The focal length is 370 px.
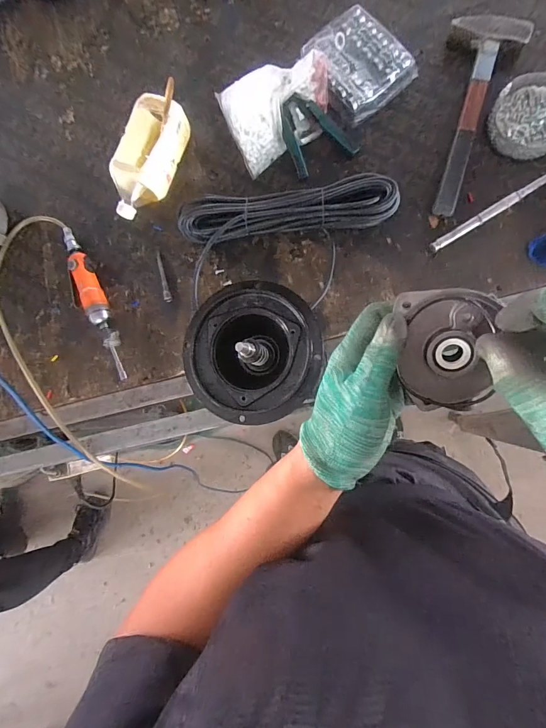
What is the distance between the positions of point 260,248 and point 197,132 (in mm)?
267

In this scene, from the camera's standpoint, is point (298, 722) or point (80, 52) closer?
point (298, 722)

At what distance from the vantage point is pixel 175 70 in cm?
71.1

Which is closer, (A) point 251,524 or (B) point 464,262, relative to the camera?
(A) point 251,524

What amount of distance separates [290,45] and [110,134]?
1.268 feet

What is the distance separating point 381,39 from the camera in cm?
64.3

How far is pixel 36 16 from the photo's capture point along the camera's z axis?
2.573ft

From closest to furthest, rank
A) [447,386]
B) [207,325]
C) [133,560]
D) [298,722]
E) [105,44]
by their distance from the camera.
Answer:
[298,722] → [447,386] → [207,325] → [105,44] → [133,560]

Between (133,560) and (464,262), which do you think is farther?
(133,560)

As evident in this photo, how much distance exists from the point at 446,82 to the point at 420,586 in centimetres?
79.3

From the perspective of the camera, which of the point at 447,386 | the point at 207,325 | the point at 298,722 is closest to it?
the point at 298,722

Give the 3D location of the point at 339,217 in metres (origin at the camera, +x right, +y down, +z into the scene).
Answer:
(0.109, -0.240, 0.600)

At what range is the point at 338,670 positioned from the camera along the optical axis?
0.591 ft

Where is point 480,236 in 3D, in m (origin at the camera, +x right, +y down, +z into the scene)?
(0.345, -0.211, 0.607)

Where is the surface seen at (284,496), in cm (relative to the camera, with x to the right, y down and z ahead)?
(0.9, 10.5, 29.1)

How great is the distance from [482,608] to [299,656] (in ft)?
0.338

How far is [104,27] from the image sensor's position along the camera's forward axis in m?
0.760

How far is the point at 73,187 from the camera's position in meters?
0.726

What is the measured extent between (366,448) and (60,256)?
0.715 m

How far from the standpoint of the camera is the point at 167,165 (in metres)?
0.658

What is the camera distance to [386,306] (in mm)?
285

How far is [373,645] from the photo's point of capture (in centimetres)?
18.8

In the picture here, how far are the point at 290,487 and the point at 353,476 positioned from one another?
0.174 feet
